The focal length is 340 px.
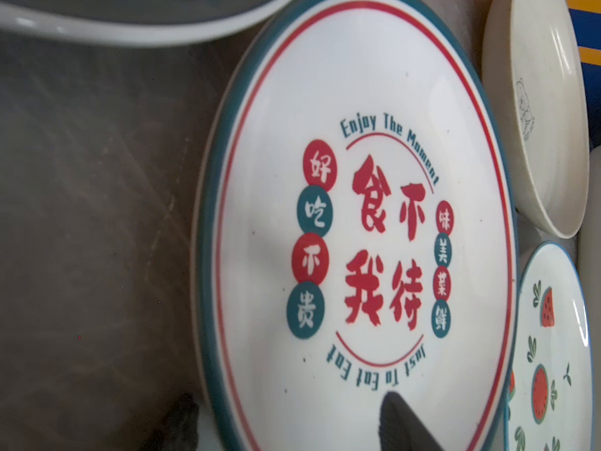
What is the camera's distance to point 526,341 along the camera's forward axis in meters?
0.263

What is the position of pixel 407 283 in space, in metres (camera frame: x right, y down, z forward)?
(0.051, 0.026, 0.167)

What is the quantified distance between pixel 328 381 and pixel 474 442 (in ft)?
0.312

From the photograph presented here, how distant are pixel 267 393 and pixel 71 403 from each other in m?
0.053

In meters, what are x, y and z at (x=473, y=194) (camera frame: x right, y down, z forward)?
(0.101, -0.017, 0.204)

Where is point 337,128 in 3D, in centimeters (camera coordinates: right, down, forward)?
(1.5, -3.7, 13.9)

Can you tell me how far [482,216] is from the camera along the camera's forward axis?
207mm

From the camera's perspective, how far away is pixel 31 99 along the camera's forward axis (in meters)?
0.076

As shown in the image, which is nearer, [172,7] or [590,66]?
[172,7]

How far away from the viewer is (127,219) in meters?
0.090

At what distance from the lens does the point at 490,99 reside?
8.96 inches

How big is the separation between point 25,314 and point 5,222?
0.019m

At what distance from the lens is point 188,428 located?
0.258 ft

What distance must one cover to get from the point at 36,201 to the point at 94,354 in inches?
1.44

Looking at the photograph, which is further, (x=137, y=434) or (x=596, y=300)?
(x=596, y=300)

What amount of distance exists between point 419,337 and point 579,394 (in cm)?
26.9

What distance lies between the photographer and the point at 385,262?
0.156 meters

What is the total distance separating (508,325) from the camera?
0.202m

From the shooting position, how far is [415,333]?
0.170m

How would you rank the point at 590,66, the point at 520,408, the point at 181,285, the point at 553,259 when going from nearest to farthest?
the point at 181,285 → the point at 520,408 → the point at 553,259 → the point at 590,66

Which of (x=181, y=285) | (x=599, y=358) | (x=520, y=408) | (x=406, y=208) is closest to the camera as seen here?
(x=181, y=285)

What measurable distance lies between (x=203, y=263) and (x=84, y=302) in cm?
3.2

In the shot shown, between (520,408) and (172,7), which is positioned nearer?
(172,7)
